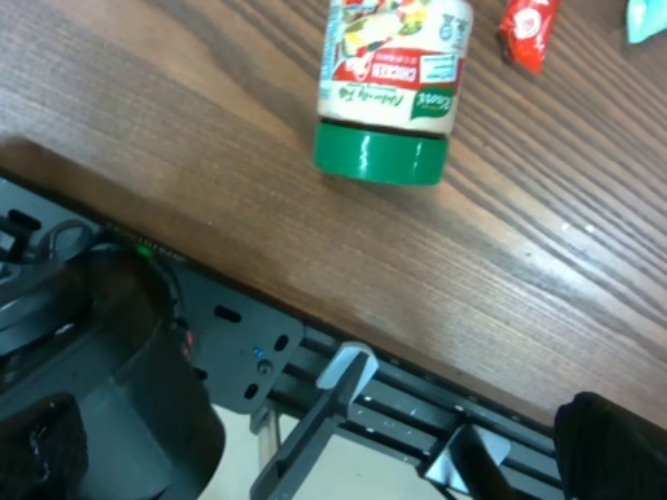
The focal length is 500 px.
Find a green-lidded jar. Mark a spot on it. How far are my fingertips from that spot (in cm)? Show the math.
Where the fingertips would meet: at (322, 420), depth ≈ 9.5 cm
Green-lidded jar: at (396, 23), depth ≈ 20.9 cm
Ahead = object depth − fingertip depth = 20.9 − 9.5 = 11.4 cm
Right of the fingertips ≈ 3.0 cm
Down from the fingertips ≈ -12.5 cm
Total distance = √(ahead² + right² + down²) = √(11.4² + 3.0² + (-12.5)²) = 17.2 cm
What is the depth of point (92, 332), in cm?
14.3
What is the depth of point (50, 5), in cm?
24.3
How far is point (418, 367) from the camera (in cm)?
32.5
